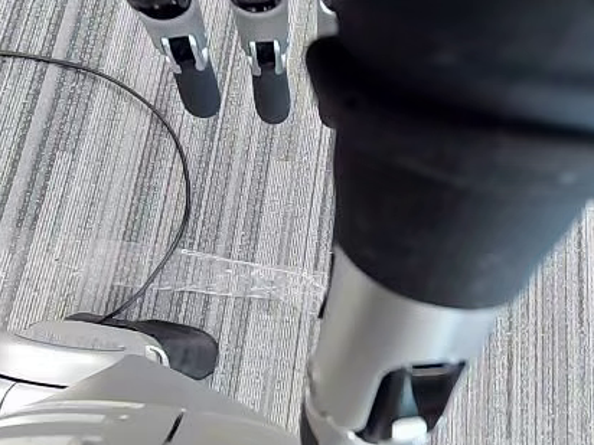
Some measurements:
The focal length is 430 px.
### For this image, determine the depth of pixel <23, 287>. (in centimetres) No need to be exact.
55 cm

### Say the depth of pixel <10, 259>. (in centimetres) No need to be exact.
55 cm

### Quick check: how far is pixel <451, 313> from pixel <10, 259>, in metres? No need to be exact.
0.61 m

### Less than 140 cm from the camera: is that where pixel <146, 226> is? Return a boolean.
true

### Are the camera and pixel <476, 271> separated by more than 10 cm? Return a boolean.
false

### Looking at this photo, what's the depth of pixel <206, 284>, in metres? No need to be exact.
0.59 m

